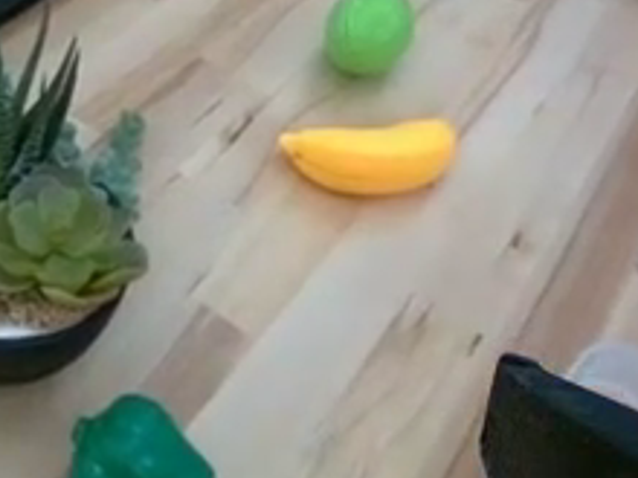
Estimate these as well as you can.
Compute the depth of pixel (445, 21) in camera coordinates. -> about 645 mm
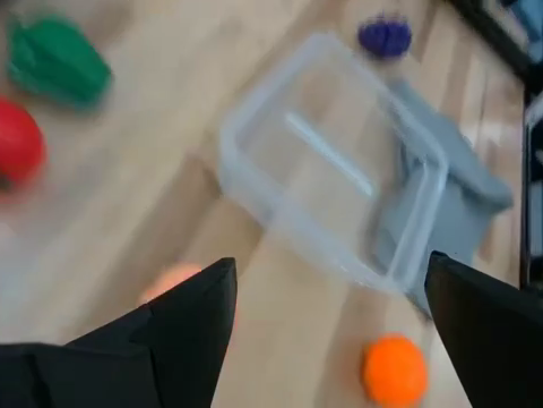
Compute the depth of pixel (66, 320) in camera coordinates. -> about 210 mm
